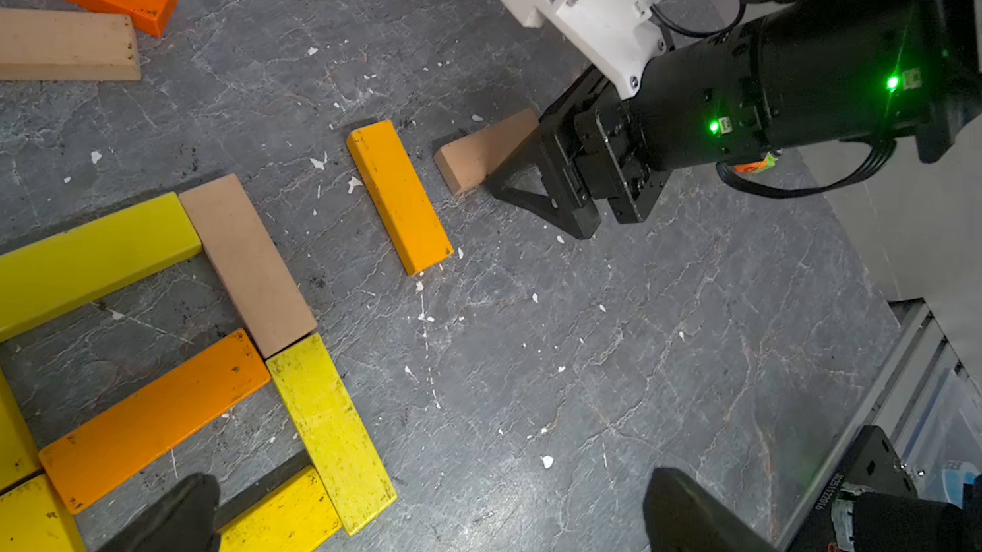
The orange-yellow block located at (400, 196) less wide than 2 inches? Yep
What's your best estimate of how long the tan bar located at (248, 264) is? ~3.5 inches
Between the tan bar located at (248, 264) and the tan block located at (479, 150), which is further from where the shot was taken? The tan block
